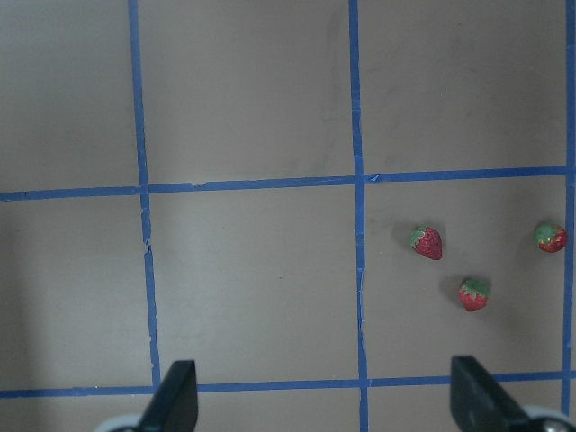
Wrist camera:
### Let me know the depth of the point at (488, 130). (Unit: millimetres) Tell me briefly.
Roughly 463 mm.

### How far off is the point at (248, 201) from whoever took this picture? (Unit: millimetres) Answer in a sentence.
The camera is 473 mm from the point at (248, 201).

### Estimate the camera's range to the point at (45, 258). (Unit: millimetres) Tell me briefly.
About 481 mm from the camera.

